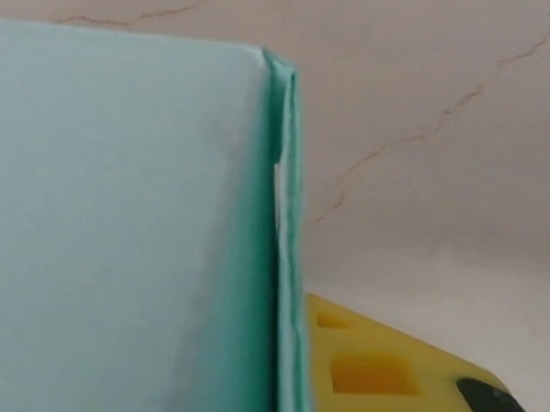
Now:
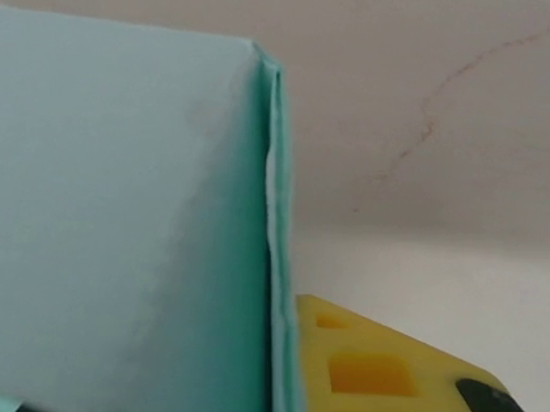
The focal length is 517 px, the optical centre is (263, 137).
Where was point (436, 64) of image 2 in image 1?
[350, 151]
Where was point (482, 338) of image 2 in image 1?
hidden
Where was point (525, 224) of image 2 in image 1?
[408, 281]
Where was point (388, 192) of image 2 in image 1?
[305, 248]
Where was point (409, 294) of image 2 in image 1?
hidden
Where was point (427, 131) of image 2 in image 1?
[339, 202]
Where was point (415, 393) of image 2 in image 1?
on the gripper
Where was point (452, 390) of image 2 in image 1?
on the gripper
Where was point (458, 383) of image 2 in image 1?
on the gripper
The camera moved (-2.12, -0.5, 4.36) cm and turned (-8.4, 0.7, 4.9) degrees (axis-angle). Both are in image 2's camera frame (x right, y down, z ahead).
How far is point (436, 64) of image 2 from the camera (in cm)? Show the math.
Same point in image 1: (350, 151)
Lens distortion: small
With the camera's turn undone = (350, 151) rotated by (8.4, -0.7, -4.9) degrees = (342, 68)
Disparity in x = 342 - 436 = -94 px
Pixels from centre = 342 - 263 = 79 px
Depth = (focal length * move right - pixels from centre * move ahead) / disparity = (517 * (-2.12) - 79 * 4.36) / (-94) = (-1096.04 - 344.44) / (-94) = -1440.48 / (-94) = 15.3 cm
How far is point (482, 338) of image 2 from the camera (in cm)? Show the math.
Same point in image 1: hidden, so can't triangulate
Depth by eye ~ 14.2 cm
